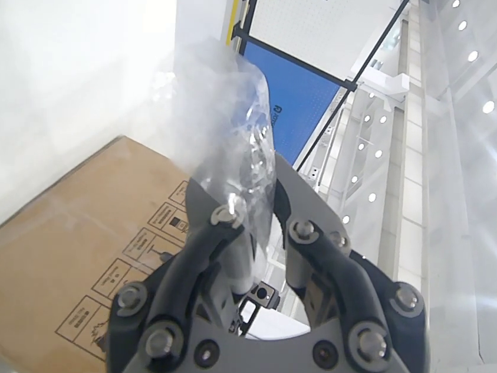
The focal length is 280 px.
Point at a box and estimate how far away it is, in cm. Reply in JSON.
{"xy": [60, 257], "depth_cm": 24.3}
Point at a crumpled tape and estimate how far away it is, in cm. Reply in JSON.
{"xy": [236, 151], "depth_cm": 10.9}
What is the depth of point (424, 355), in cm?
6.0
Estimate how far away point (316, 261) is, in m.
0.082
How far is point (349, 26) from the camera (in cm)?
217.2
